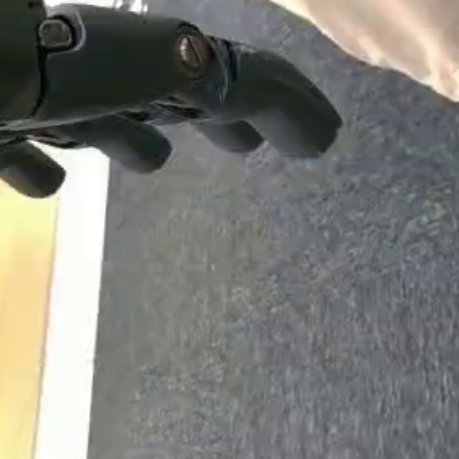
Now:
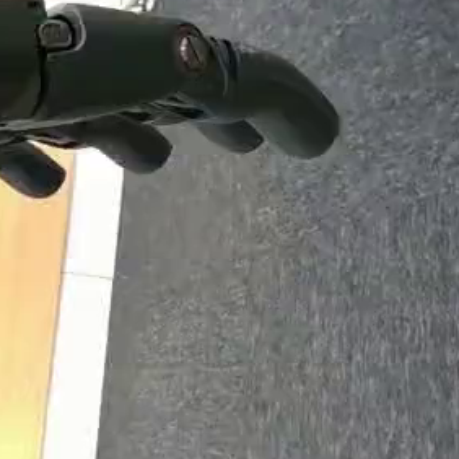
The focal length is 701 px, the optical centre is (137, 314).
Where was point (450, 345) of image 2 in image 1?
[419, 414]
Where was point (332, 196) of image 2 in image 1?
[302, 274]
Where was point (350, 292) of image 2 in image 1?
[323, 365]
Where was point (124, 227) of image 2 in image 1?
[104, 309]
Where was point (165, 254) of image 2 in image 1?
[144, 335]
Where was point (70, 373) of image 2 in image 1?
[53, 456]
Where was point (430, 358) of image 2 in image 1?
[402, 428]
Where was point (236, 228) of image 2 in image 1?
[212, 308]
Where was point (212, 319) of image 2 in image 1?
[191, 397]
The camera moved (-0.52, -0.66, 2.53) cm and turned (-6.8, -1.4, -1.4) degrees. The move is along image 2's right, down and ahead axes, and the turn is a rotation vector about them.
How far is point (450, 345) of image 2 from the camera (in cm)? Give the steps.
In image 1: (419, 414)
Lens distortion: small
Without the rotation = (419, 414) rotated by (6.8, 1.4, 1.4) degrees = (435, 338)
Parallax in x = 435 − 450 = -15 px
Pixels from centre = 435 − 137 = 298 px
Depth = (focal length × move right − pixels from centre × move ahead) ÷ parallax = (701 × (-0.52) − 298 × 2.53) ÷ (-15) = (-364.52 − 753.94) ÷ (-15) = -1118.46 ÷ (-15) = 74.6 cm
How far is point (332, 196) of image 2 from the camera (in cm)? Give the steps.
In image 1: (302, 274)
Lens distortion: small
Without the rotation = (302, 274) rotated by (6.8, 1.4, 1.4) degrees = (325, 193)
Parallax in x = 325 − 332 = -7 px, too small to triangulate
Depth by eye ≈ 94.7 cm
